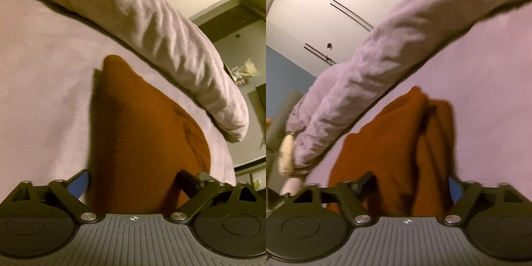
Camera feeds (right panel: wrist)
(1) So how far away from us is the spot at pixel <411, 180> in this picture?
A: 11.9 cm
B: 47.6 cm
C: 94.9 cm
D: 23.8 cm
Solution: A
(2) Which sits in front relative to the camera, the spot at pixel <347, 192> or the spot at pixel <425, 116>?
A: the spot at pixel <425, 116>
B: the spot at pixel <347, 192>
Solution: B
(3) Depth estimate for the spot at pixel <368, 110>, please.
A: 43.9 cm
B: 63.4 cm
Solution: A
